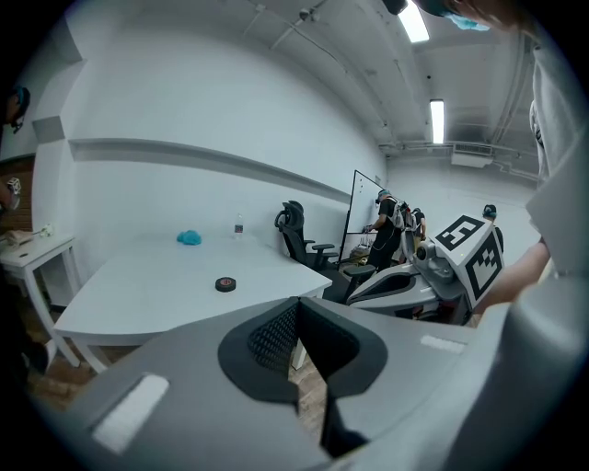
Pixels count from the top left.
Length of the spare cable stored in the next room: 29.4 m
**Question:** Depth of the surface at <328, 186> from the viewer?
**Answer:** Approx. 194 cm.

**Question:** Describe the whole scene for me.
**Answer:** A wide fisheye view shows a white-walled room with a white table holding a crumpled blue item, a clear bottle and a small dark round object. A black office chair stands by the table, and several people are in the background near a whiteboard. Grey gripper parts fill the foreground, and a black-and-white square marker is visible on the right.

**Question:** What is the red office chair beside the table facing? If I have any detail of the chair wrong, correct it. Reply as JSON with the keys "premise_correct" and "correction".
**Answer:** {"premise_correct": false, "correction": "The office chair beside the table is black, not red."}

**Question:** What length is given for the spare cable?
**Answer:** The spare cable is listed as 29.4 m long.

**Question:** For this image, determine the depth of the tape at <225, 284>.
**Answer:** Approx. 45 cm.

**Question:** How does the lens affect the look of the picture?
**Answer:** Strong fisheye distortion with dark corners.

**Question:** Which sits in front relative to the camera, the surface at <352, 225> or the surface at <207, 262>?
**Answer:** The surface at <207, 262>.

